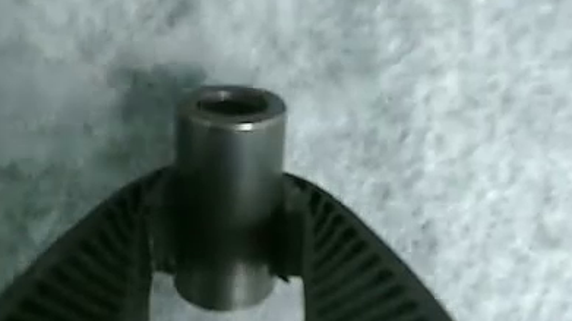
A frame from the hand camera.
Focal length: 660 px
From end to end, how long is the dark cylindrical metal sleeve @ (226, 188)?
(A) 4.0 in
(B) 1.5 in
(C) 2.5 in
(B)
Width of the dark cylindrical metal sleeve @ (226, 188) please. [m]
0.019 m
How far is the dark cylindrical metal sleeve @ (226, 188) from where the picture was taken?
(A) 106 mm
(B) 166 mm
(A)
